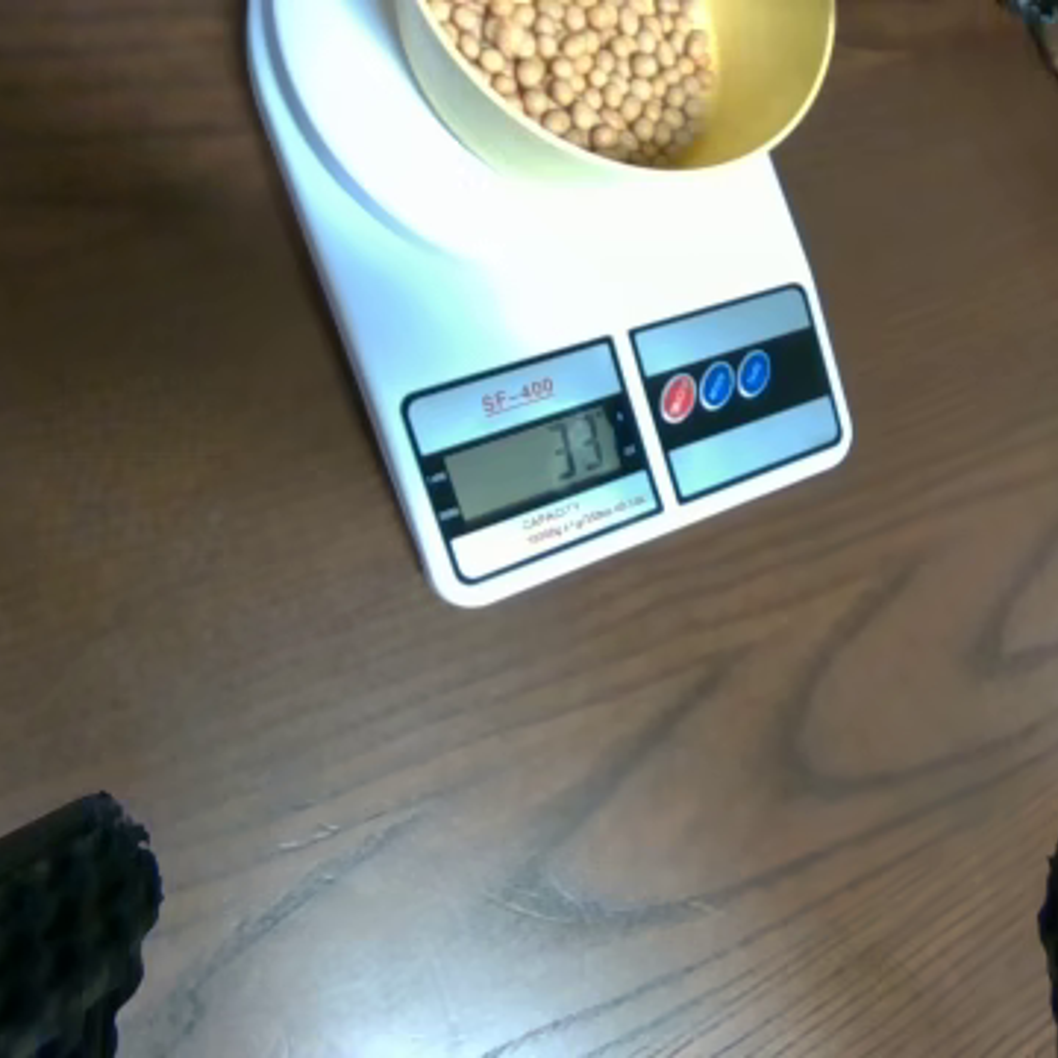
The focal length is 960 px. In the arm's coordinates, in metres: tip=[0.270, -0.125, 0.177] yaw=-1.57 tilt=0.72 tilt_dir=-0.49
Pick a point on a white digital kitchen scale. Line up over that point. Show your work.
White digital kitchen scale: at (539, 442)
Where the gripper would land: (347, 748)
Offset right in the picture ≈ 0.047 m
Offset up in the picture ≈ 0.087 m
Picture right, in the arm's axes = (cos(yaw), sin(yaw)) = (cos(-1.57), sin(-1.57)) = (0.001, -1.000)
Picture up, in the arm's axes = (-sin(yaw), cos(yaw)) = (1.000, 0.001)
Move = offset right × picture right + offset up × picture up = 0.047 × (0.001, -1.000) + 0.087 × (1.000, 0.001) = (0.087, -0.047) m
New position = tip + move = (0.270, -0.125) + (0.087, -0.047) = (0.357, -0.172) m
Length of the move = √(0.087² + (-0.047)²) = 0.099 m
Lined up before moving (within 0.02 m)? 0.099 ≥ 0.02, so no
